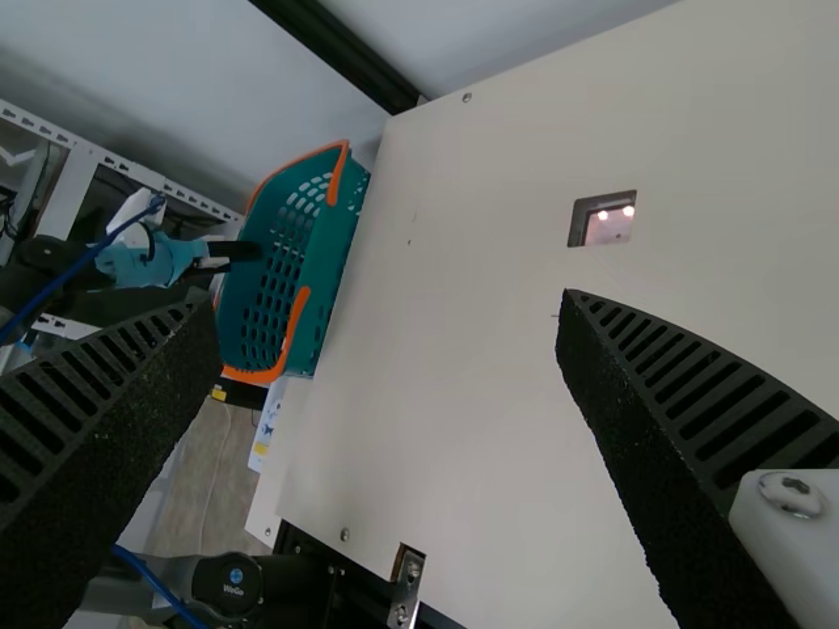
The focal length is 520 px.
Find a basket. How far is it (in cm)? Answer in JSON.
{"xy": [334, 262], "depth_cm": 74.4}
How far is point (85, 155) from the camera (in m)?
1.081
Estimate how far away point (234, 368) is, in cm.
80.1
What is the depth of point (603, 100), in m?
0.516
